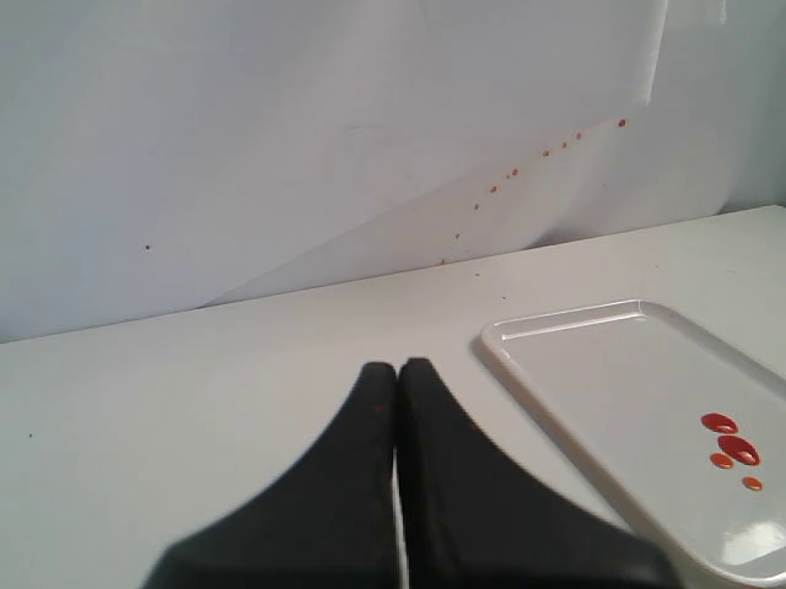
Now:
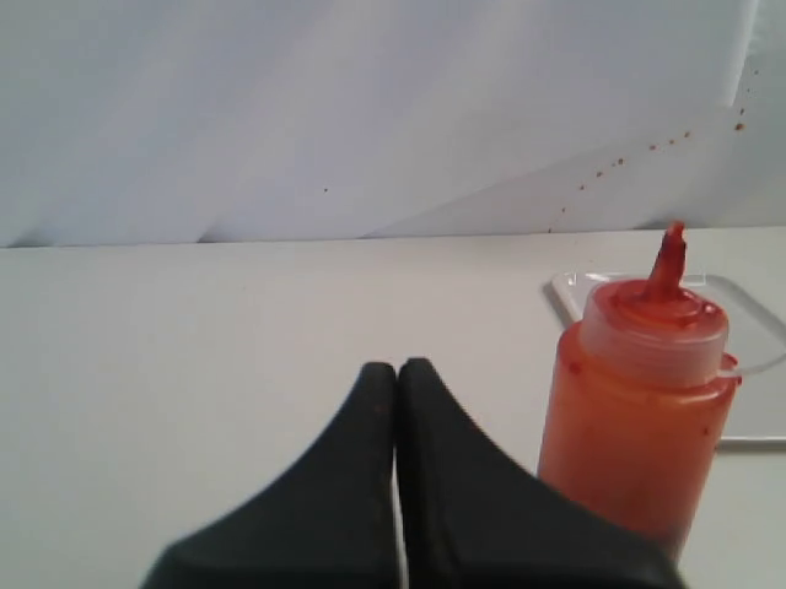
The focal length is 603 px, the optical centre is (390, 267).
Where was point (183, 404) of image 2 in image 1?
out of view
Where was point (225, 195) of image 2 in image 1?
out of view
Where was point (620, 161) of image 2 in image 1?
[515, 172]
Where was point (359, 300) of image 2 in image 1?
[233, 417]
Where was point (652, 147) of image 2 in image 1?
[546, 153]
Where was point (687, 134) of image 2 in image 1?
[578, 135]
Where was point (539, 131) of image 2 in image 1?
[431, 143]
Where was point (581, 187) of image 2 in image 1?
[476, 206]
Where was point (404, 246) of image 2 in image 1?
[275, 309]
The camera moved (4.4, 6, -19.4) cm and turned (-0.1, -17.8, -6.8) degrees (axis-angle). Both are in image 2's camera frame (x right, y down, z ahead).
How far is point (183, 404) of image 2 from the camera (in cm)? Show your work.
Same point in image 1: out of view, so can't triangulate
Estimated depth ≈ 45.2 cm
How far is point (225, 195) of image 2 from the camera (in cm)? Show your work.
Same point in image 1: out of view, so can't triangulate
Estimated depth ≈ 65.9 cm
